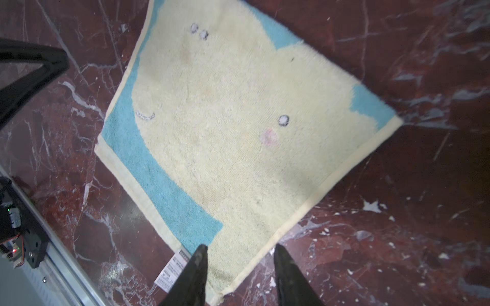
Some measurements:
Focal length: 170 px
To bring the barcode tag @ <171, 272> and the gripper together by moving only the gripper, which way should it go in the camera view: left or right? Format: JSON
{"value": "left"}
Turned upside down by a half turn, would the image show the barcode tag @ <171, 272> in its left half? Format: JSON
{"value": "no"}
